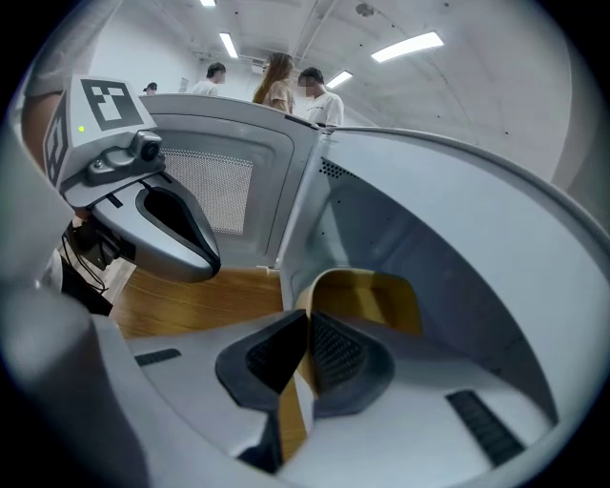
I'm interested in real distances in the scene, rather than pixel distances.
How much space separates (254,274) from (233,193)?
0.488 feet

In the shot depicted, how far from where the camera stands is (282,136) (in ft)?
0.446

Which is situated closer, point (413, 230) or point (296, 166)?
point (296, 166)

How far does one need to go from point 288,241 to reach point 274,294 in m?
0.104

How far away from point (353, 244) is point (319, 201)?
0.121 meters

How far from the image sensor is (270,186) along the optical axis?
17.3 cm

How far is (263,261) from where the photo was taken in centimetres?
25.0

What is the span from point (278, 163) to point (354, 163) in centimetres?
9.6

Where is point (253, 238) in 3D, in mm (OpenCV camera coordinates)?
(-89, -1, 219)

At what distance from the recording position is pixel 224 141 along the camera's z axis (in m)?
0.130

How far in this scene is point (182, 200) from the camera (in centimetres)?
9.9

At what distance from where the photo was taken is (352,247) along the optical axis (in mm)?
274

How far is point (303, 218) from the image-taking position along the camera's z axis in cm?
20.7

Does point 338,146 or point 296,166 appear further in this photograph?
point 296,166

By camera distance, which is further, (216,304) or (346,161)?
(216,304)

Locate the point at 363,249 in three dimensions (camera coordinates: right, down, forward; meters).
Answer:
(0.113, 0.021, 0.287)

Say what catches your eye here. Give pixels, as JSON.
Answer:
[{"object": "food container", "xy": [371, 297]}]

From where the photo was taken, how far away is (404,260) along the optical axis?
289 millimetres
